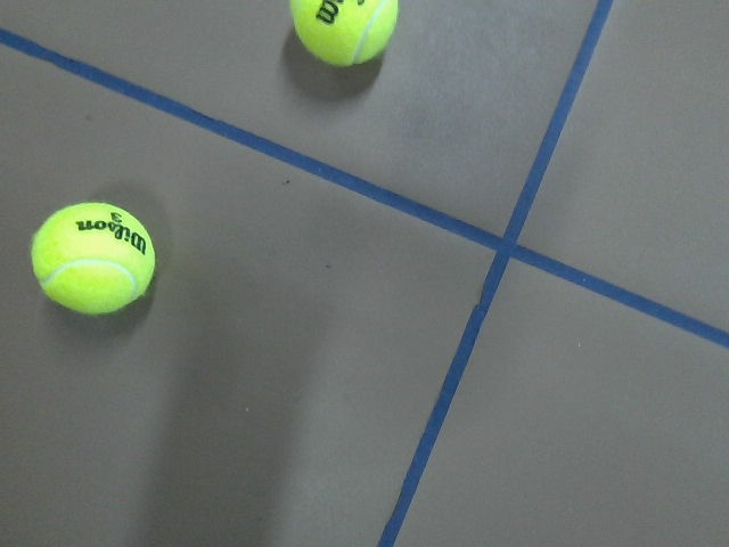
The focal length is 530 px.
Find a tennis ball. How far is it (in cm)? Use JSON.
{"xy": [92, 251], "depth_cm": 30.4}
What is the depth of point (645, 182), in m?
0.37
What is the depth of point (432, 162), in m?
0.37
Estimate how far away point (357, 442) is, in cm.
36.2
